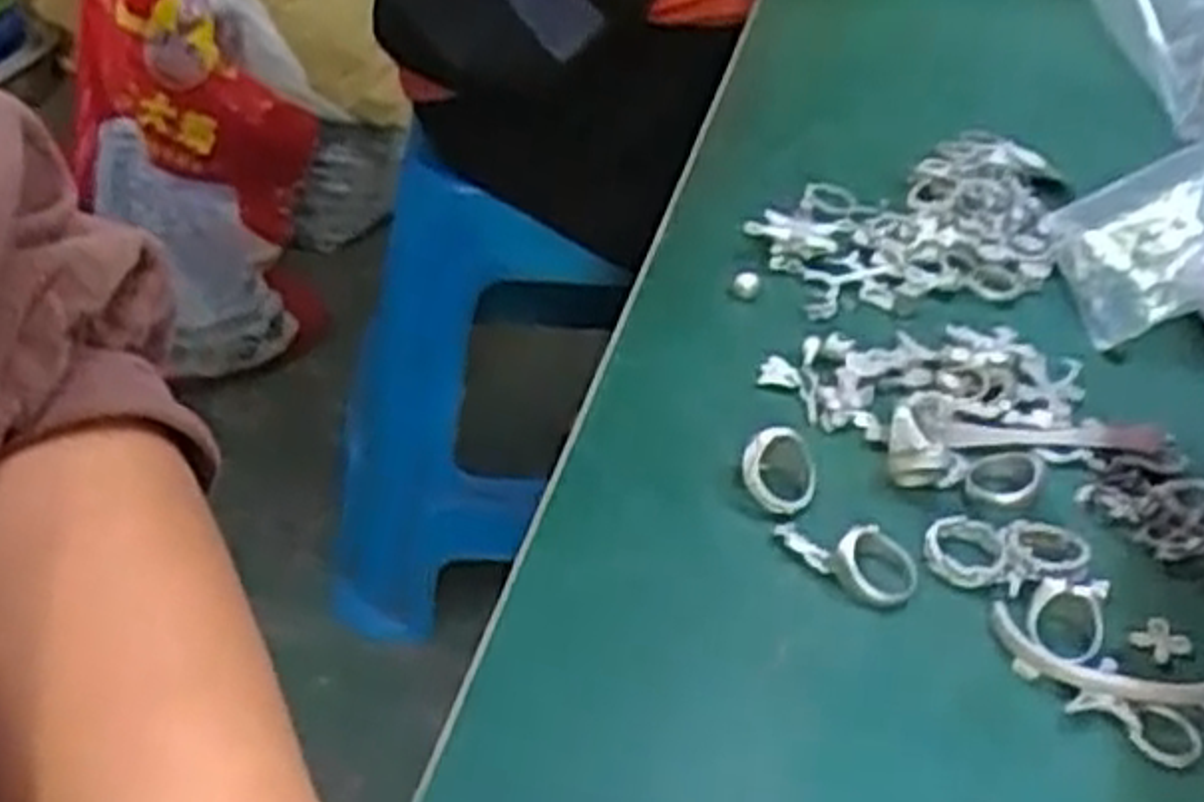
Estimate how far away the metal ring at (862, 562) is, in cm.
38.3
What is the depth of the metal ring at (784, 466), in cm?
40.5
